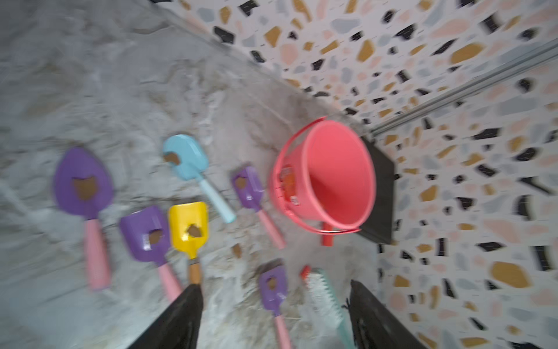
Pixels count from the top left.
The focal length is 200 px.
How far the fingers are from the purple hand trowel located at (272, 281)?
Right now, the purple hand trowel located at (272, 281) is 0.391m from the gripper tips.
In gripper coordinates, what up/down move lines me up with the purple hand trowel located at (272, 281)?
The up/down move of the end effector in its own frame that lines it up with the purple hand trowel located at (272, 281) is 0.306m down.
